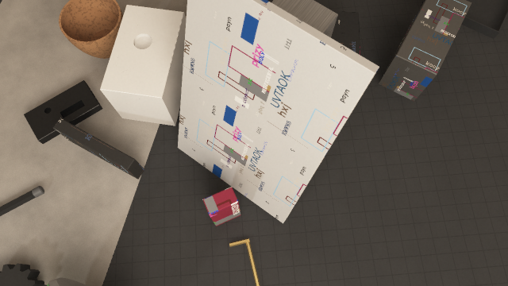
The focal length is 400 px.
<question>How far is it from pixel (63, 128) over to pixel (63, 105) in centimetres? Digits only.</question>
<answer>5.1</answer>
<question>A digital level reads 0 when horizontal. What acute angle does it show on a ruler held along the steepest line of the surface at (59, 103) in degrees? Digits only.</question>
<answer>0</answer>
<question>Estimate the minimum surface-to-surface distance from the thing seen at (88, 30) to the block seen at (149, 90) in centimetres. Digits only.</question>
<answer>1.1</answer>
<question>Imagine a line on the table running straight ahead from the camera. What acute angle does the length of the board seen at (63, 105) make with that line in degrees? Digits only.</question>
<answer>55</answer>
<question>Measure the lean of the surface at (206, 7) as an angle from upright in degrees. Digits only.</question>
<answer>19</answer>
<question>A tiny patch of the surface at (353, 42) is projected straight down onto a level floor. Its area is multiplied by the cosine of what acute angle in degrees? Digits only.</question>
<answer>0</answer>
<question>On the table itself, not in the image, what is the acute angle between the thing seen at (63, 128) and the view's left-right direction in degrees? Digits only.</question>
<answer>29</answer>
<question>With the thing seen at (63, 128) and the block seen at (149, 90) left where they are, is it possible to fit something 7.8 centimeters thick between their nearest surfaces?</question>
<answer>No</answer>
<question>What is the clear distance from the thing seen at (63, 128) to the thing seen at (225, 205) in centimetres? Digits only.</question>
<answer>8.6</answer>
